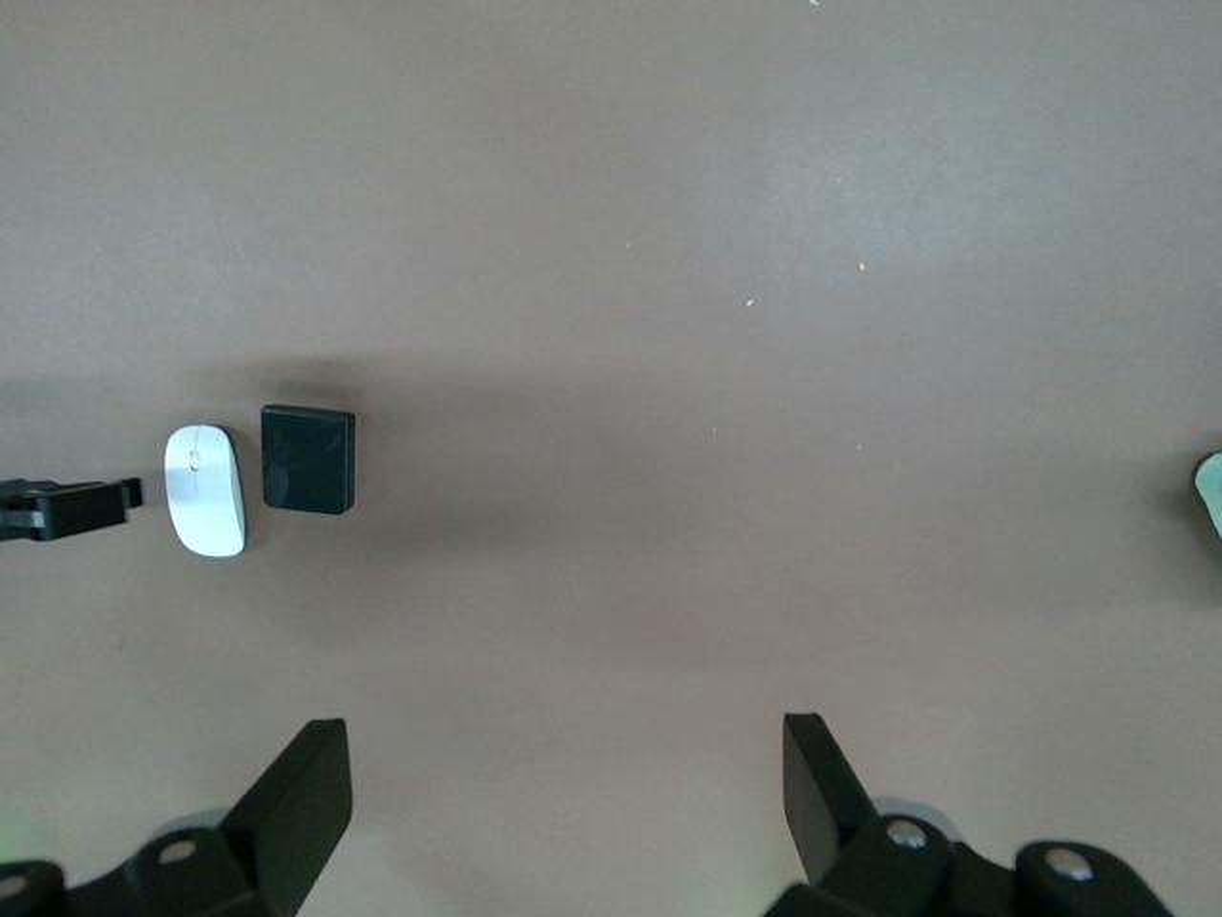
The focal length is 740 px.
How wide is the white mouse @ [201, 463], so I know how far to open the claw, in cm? I'd estimate 5.9 cm.
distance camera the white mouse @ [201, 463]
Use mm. Approximately 592 mm.
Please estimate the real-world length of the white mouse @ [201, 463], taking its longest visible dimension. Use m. 0.110 m.
